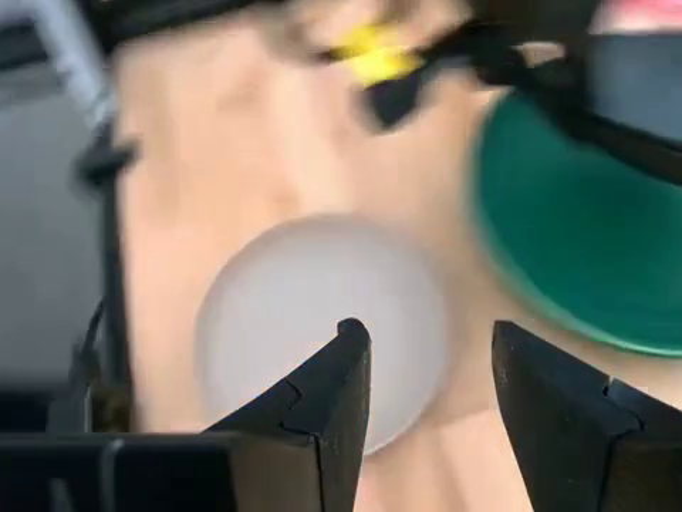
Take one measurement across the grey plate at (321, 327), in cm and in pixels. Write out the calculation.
True size ≈ 19.0 cm
Edge pixels: (205, 301), (446, 356)
Size in pixels = √((446 − 205)² + (356 − 301)²) = 247 px
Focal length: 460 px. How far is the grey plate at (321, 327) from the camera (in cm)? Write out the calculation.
Distance = focal length × true size ÷ size in pixels = 460 × 19.0 ÷ 247 = 35.4 cm
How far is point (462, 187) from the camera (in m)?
0.40
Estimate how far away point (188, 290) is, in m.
0.37
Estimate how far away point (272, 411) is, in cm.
6.2
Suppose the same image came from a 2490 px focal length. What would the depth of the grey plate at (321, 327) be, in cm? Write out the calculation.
Distance = focal length × true size ÷ size in pixels = 2490 × 19.0 ÷ 247 = 191.5 cm
